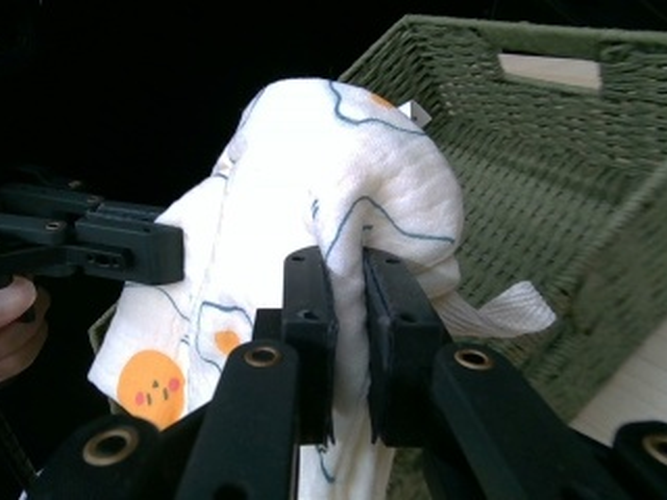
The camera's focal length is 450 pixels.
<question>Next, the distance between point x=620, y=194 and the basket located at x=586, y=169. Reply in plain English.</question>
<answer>Point x=620, y=194 and the basket located at x=586, y=169 are 3.4 cm apart.</answer>
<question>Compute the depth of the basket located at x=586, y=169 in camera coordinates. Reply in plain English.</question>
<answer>Seen from the camera, the basket located at x=586, y=169 lies at a depth of 35.6 cm.</answer>
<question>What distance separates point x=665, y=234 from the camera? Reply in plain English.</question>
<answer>The image puts point x=665, y=234 at a depth of 23.1 cm.</answer>
